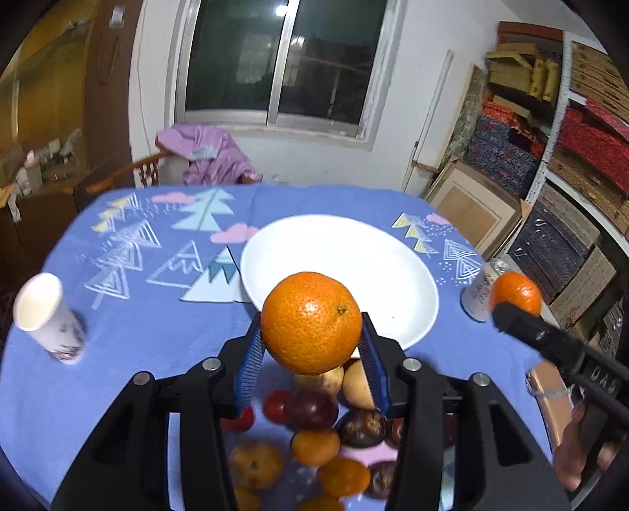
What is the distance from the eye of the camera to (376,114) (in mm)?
1184

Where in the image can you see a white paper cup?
(47, 315)

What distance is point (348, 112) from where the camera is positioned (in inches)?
48.42

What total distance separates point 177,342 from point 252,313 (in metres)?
0.093

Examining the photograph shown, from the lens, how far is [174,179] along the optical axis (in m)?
1.128

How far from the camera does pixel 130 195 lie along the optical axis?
0.404 meters

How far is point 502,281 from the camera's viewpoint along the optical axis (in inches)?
4.96

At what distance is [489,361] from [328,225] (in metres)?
0.335

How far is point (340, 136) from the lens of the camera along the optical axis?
49.56 inches

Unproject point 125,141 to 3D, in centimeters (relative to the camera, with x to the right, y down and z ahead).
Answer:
(-97.0, -61.7, 87.6)

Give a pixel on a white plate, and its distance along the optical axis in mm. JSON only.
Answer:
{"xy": [342, 240], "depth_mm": 387}

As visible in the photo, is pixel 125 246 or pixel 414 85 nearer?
pixel 125 246

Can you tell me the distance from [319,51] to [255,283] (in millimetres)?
1358

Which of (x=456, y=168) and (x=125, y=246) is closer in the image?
(x=125, y=246)

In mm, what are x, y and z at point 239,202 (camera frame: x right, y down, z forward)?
(-134, -107, 433)

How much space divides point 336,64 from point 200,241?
1301mm

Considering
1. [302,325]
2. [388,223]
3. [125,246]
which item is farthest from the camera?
[388,223]

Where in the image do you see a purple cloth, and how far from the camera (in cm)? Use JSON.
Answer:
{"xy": [208, 157], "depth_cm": 85.4}

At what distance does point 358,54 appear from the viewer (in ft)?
3.246

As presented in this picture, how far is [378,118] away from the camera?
1.174 m
